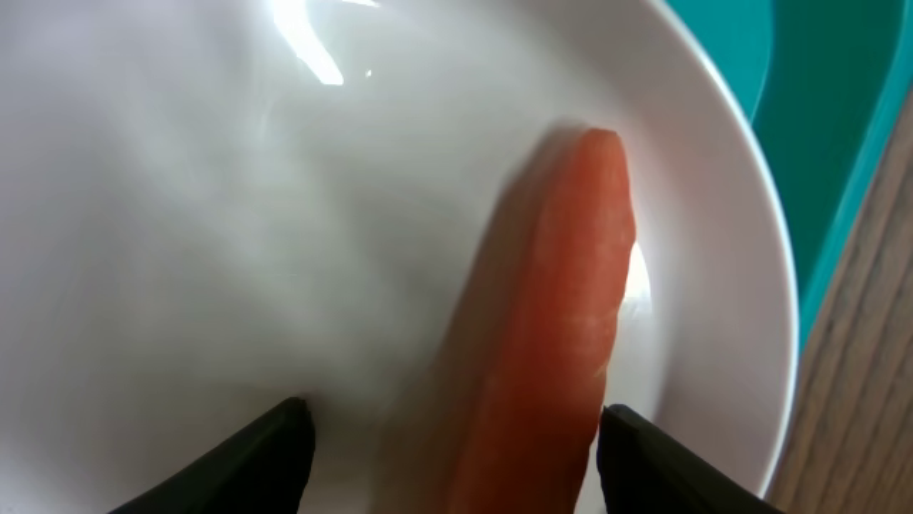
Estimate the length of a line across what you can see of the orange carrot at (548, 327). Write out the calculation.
Actual size ≈ 1.9 cm
Endpoints: (508, 315), (610, 347)
Apparent size = sqrt((610 - 508)^2 + (347 - 315)^2) = 107 px
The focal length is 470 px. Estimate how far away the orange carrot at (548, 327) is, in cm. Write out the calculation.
Distance = focal length * actual size / apparent size = 470 * 1.9 / 107 = 8.3 cm
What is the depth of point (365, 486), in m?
0.105
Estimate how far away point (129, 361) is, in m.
0.092
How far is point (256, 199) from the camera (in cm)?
8.5
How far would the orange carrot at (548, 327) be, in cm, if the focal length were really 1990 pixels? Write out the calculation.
Distance = focal length * actual size / apparent size = 1990 * 1.9 / 107 = 35.3 cm
